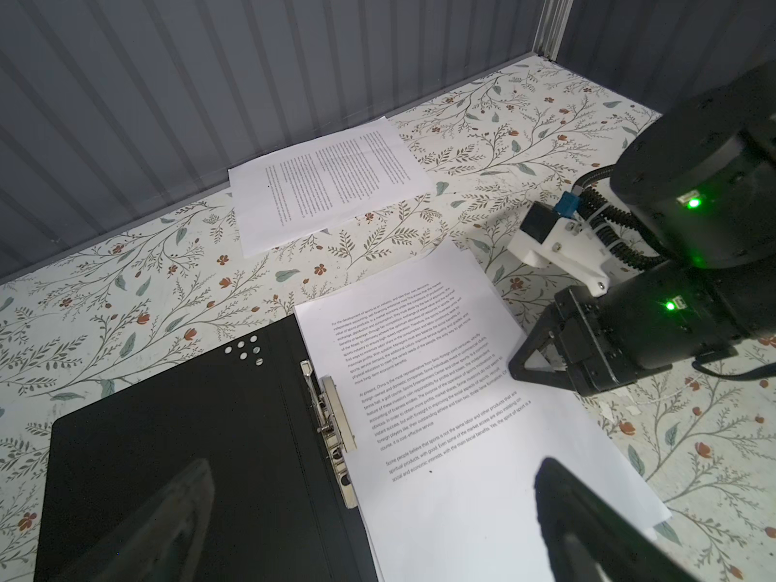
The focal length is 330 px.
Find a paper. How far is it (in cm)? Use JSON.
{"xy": [338, 176], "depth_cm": 52.6}
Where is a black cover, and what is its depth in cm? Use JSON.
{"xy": [221, 409], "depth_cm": 33.8}
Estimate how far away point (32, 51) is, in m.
0.374
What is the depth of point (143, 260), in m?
0.468
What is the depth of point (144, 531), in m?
0.068
